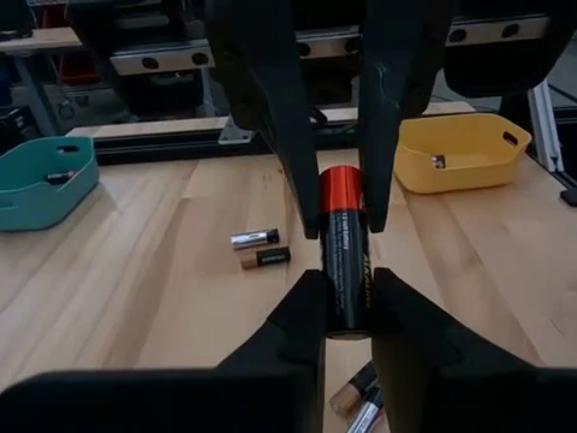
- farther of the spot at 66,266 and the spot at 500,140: the spot at 500,140
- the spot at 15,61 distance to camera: 272 centimeters
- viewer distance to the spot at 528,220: 40 centimeters
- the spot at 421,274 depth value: 35 centimeters
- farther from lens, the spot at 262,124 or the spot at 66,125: the spot at 66,125
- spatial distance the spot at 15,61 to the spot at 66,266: 303 centimeters
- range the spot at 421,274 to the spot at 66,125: 363 centimeters
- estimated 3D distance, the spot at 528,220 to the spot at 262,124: 36 centimeters
